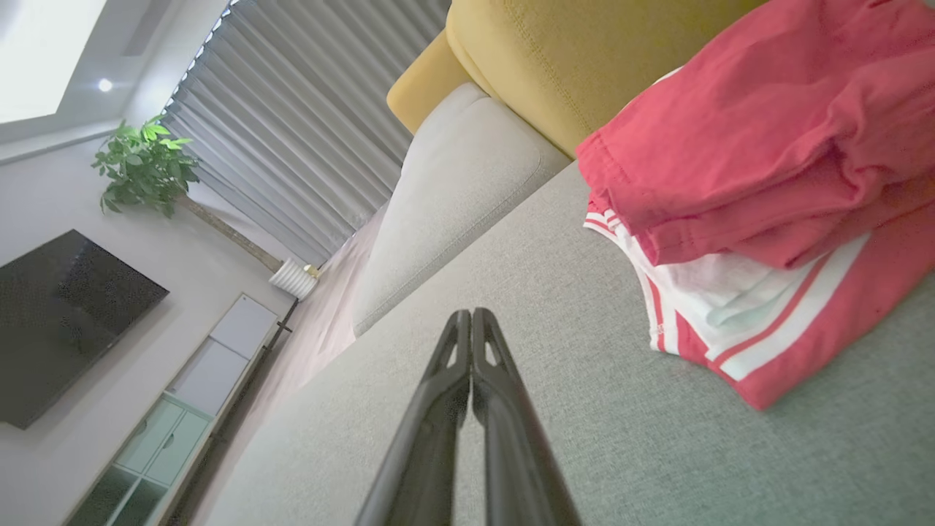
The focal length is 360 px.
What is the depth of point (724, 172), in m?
0.152
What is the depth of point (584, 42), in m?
0.448
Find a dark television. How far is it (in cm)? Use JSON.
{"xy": [65, 321], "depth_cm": 203.3}
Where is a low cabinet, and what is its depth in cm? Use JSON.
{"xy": [183, 408], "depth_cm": 203.4}
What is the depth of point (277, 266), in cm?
354.1
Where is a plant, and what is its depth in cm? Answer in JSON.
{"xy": [146, 161], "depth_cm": 276.4}
